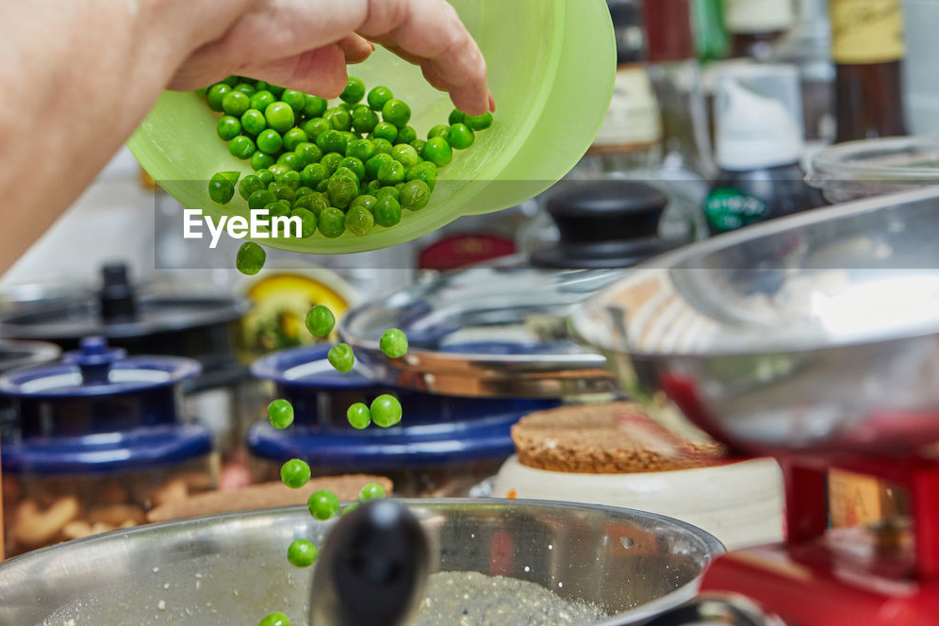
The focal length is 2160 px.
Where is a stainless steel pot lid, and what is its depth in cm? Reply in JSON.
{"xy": [518, 304], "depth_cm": 97.5}
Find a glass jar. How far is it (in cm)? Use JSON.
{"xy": [98, 444], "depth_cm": 94.6}
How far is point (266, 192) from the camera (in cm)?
81.6
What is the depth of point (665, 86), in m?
1.269
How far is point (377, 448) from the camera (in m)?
0.925
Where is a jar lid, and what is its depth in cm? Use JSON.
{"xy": [373, 444], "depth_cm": 92.7}
